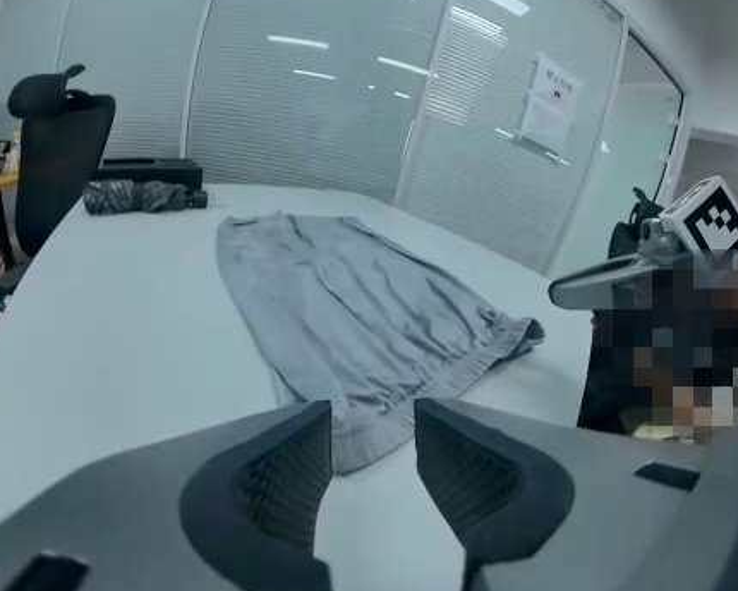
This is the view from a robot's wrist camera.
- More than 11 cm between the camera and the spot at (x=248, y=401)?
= yes
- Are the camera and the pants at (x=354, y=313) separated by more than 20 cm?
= yes
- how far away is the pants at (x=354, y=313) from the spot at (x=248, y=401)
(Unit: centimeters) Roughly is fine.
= 15
